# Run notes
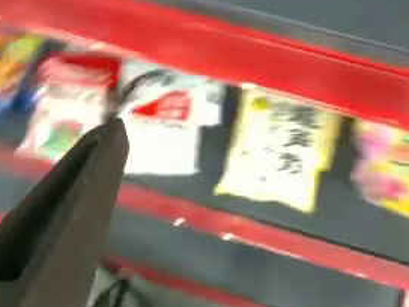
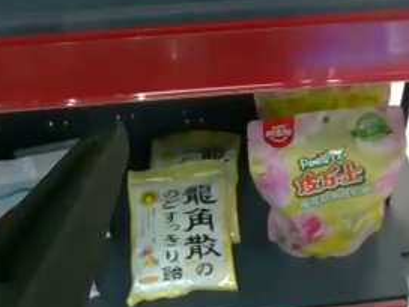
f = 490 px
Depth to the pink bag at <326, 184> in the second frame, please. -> Roughly 544 millimetres.
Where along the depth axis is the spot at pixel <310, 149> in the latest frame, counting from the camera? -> 530 millimetres or so.
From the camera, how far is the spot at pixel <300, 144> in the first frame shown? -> About 698 millimetres from the camera.
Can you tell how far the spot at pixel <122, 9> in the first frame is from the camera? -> It's roughly 316 millimetres from the lens.
